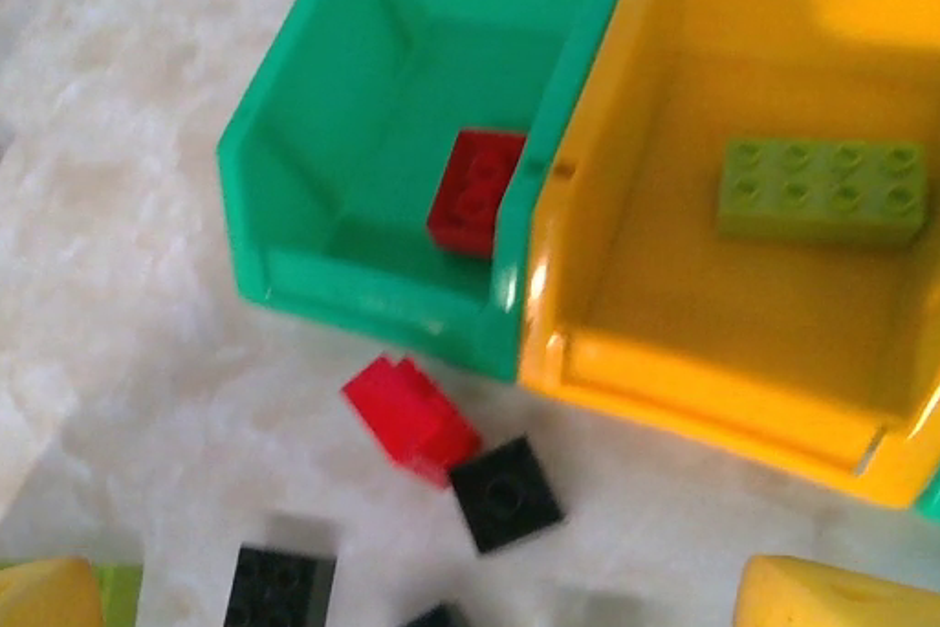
Prompt: Moving leftward in the image from the red brick at pixel [473, 191], is the gripper heading toward or away from the lime brick at pixel [821, 191]?
Response: away from

Prompt: Is the x-value of the lime brick at pixel [821, 191] larger than that of the red brick at pixel [473, 191] in the image?
Response: yes

